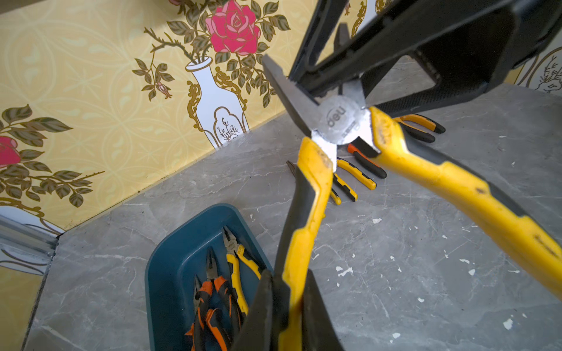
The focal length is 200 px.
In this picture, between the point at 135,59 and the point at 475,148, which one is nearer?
the point at 475,148

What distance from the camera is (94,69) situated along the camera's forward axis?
384 mm

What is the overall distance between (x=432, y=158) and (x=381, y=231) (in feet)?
0.92

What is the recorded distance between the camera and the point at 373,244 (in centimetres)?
31.4

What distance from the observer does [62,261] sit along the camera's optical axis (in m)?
0.44

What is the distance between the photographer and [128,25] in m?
0.38

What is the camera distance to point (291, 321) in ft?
0.24

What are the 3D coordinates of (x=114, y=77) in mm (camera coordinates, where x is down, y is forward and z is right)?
(-178, 404, -347)

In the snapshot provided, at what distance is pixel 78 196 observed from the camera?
1.608ft

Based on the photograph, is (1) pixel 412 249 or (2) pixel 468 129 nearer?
(1) pixel 412 249

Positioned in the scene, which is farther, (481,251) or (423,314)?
(481,251)

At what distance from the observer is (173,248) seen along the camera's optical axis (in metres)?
0.34

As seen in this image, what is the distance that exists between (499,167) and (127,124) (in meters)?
0.76

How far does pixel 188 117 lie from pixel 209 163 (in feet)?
0.40

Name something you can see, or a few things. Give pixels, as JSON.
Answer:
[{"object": "dark metal nose", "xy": [340, 121]}]

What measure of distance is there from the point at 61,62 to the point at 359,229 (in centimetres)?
60.4

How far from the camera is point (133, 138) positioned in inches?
18.95

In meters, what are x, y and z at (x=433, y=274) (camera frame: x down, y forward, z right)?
(0.137, 0.273, 0.210)
